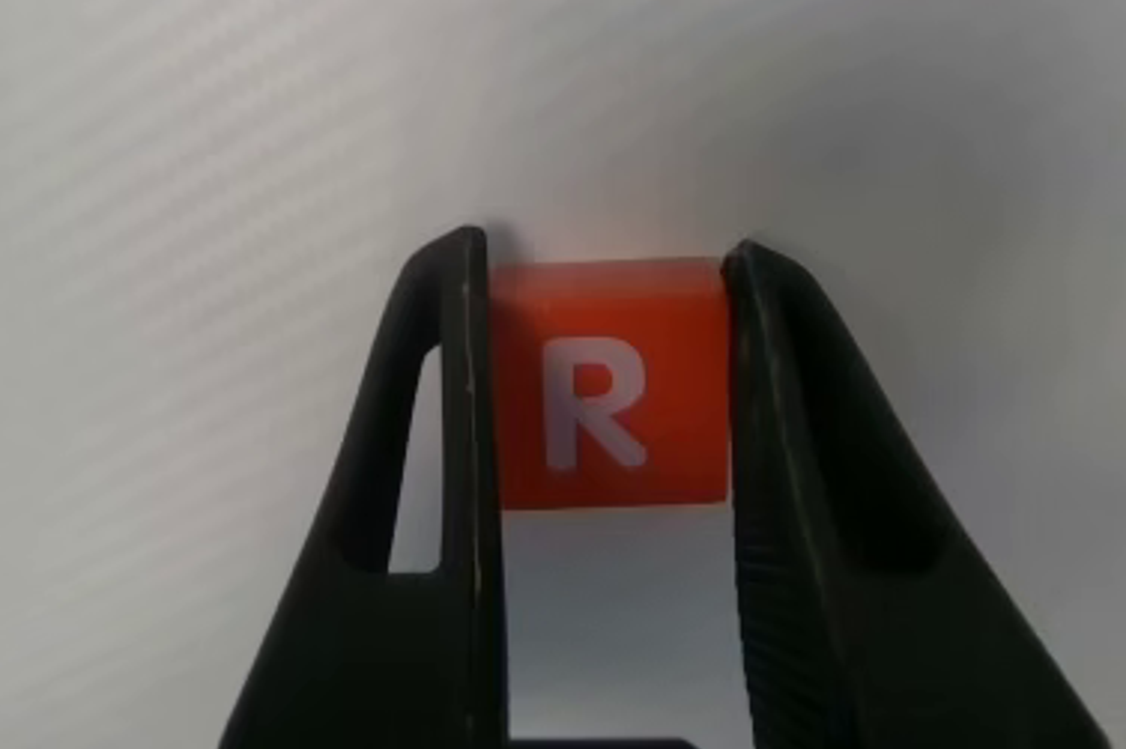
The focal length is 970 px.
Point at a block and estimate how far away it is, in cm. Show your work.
Location: (610, 326)
Edges: (607, 265), (615, 506)
Span in pixels = √((615 − 607)² + (506 − 265)²) = 241 px
True span ≈ 3.1 cm
Distance from the camera = focal length × true span / span in pixels = 970 × 3.1 / 241 = 12.5 cm
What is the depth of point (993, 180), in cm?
12.4
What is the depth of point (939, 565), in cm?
8.0
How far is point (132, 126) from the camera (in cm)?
12.5
